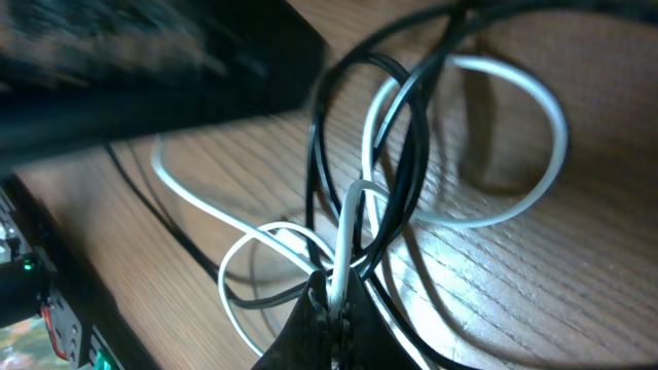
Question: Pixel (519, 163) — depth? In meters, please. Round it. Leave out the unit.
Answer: 0.11

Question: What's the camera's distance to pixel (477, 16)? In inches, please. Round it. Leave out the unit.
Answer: 5

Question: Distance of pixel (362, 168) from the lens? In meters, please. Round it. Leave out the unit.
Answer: 0.15

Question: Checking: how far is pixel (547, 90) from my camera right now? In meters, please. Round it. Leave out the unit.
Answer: 0.11

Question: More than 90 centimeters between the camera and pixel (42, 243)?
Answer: nope

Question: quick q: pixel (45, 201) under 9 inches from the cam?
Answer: nope

